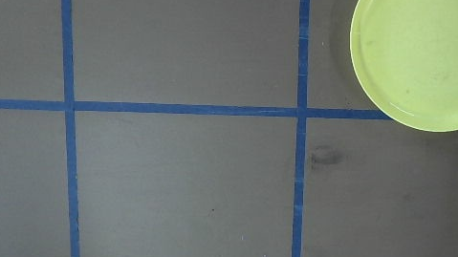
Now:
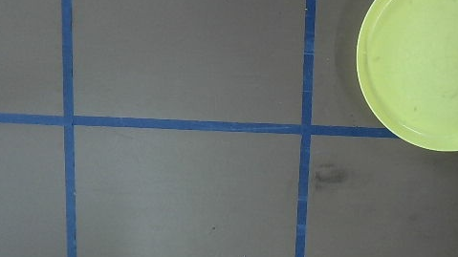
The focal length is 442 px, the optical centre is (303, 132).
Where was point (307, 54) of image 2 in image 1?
[302, 39]
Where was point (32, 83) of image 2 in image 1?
[33, 69]
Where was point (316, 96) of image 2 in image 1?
[312, 80]
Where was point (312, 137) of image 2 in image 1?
[307, 119]
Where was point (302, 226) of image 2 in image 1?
[299, 207]
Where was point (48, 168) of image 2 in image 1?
[50, 153]
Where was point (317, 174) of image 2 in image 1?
[313, 156]
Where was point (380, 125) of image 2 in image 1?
[373, 107]
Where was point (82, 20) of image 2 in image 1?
[81, 7]
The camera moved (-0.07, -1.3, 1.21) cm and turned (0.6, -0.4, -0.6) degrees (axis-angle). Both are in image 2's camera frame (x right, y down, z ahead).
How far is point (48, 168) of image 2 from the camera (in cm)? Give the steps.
Match in image 1: (50, 153)
Lens distortion: small
With the camera's turn undone = (50, 153) rotated by (-0.6, 0.4, 0.6) degrees = (54, 155)
Parallax in y = 155 − 168 = -13 px
Pixels from centre = 155 − 132 = 23 px
Depth = (focal length × move down − pixels from centre × move ahead) ÷ parallax = (442 × (-1.3) − 23 × 1.21) ÷ (-13) = (-574.6 − 27.83) ÷ (-13) = -602.43 ÷ (-13) = 46.3 cm
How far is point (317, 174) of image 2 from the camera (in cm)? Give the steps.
Match in image 1: (313, 156)
Lens distortion: small
With the camera's turn undone = (313, 156) rotated by (-0.6, 0.4, 0.6) degrees = (316, 161)
Parallax in y = 161 − 174 = -13 px
Pixels from centre = 161 − 132 = 29 px
Depth = (focal length × move down − pixels from centre × move ahead) ÷ parallax = (442 × (-1.3) − 29 × 1.21) ÷ (-13) = (-574.6 − 35.09) ÷ (-13) = -609.69 ÷ (-13) = 46.9 cm
